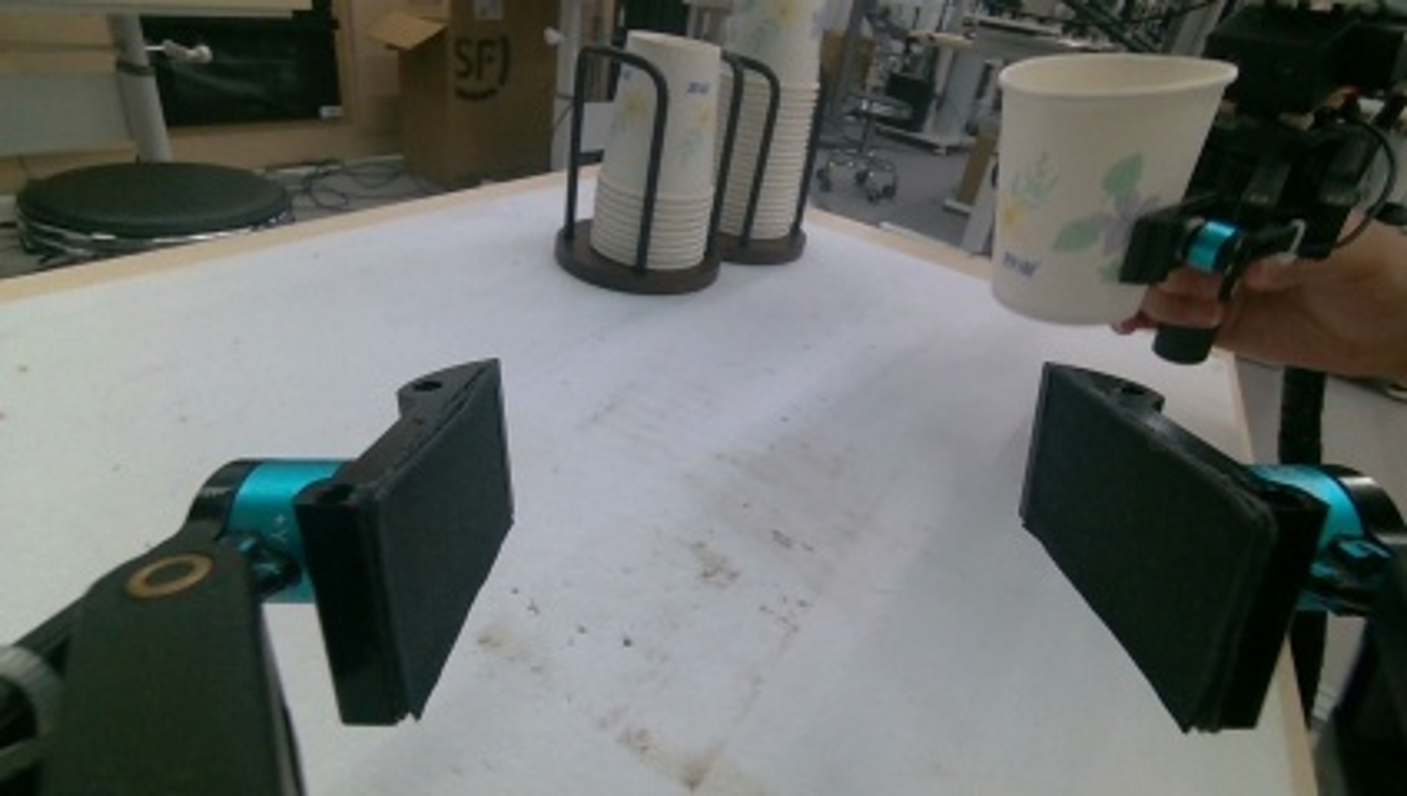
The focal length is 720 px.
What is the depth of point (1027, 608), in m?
0.25
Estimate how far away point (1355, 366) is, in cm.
31.8
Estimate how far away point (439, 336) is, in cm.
35.3
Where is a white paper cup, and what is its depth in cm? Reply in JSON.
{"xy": [1106, 114], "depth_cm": 21.2}
